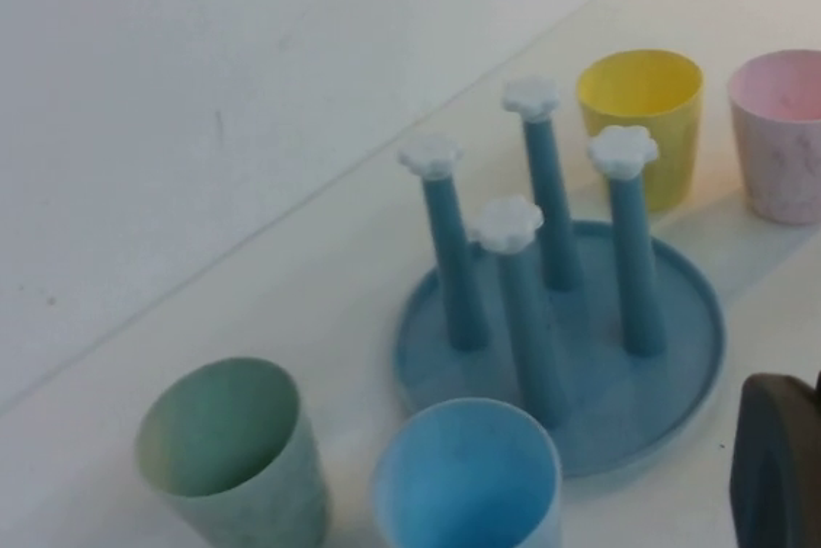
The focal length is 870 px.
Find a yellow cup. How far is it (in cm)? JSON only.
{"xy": [650, 89], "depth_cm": 58.4}
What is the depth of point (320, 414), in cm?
50.9
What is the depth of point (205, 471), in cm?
43.6
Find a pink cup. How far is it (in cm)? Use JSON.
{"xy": [799, 102], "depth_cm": 55.3}
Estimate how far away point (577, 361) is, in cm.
49.5
